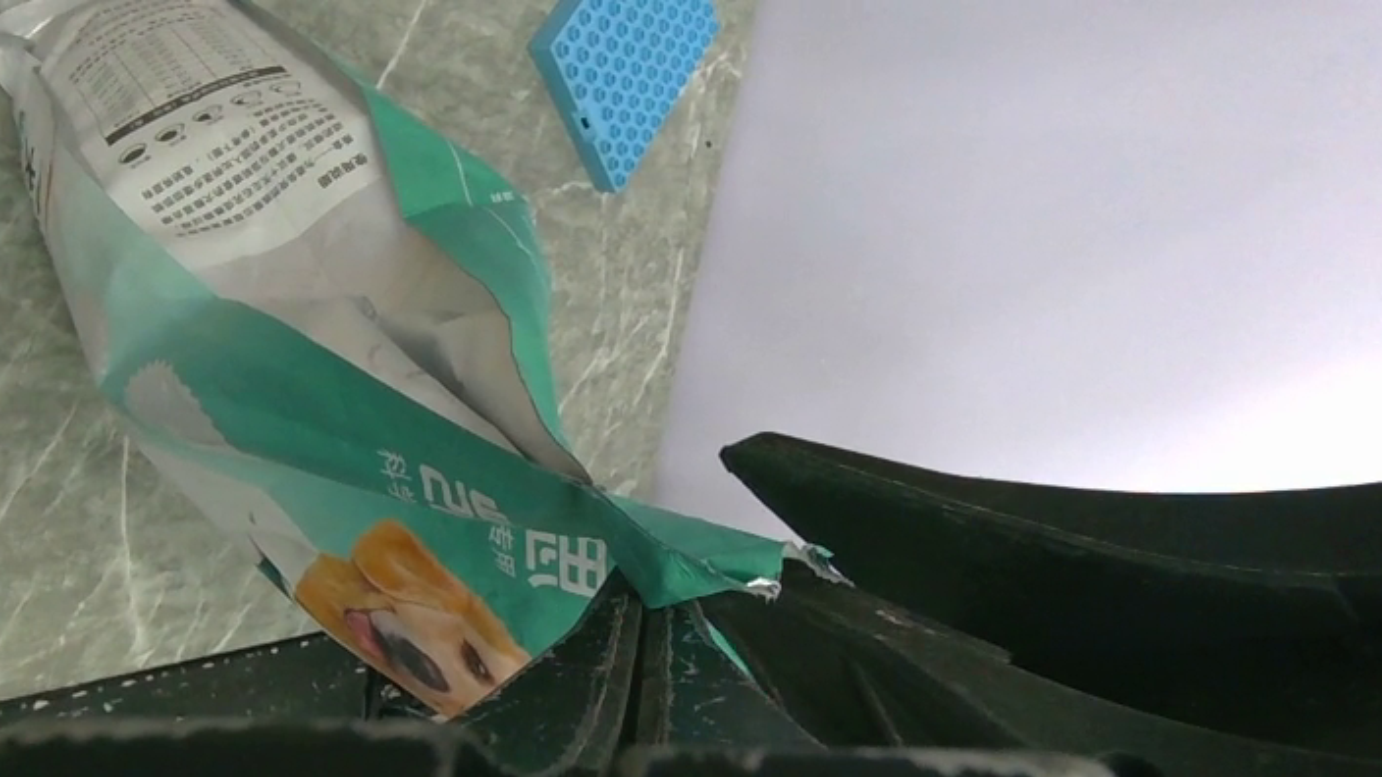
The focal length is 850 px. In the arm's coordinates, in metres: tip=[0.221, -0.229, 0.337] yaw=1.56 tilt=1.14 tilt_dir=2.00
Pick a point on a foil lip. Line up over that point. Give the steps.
Foil lip: pixel (721, 569)
Going straight down, the gripper lands at: (652, 575)
Error right in the picture ~ -0.001 m
Error up in the picture ~ 0.005 m
Picture right, in the arm's axes = (cos(yaw), sin(yaw)) = (cos(1.56), sin(1.56)) = (0.011, 1.000)
Picture up, in the arm's axes = (-sin(yaw), cos(yaw)) = (-1.000, 0.011)
Move = error right * picture right + error up * picture up = -0.001 * (0.011, 1.000) + 0.005 * (-1.000, 0.011) = (-0.005, -0.001) m
Target = tip + move = (0.221, -0.229) + (-0.005, -0.001) = (0.216, -0.230) m
Distance to move = sqrt((-0.005)**2 + (-0.001)**2) = 0.005 m
Lined up to begin with (within 0.02 m)? 0.005 < 0.02, so yes
